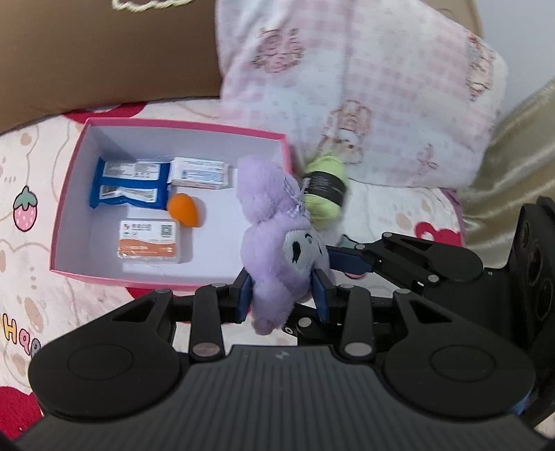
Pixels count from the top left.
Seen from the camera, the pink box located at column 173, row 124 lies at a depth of 306 mm.
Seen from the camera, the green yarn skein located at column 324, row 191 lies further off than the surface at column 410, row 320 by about 321 mm.
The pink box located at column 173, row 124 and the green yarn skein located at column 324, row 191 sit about 239 mm from each other.
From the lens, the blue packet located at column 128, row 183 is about 335 mm away.
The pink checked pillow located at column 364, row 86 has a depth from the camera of 375 mm.
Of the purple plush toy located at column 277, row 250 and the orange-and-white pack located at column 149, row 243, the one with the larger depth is the orange-and-white pack.
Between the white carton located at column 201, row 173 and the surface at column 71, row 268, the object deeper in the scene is the white carton located at column 201, row 173.
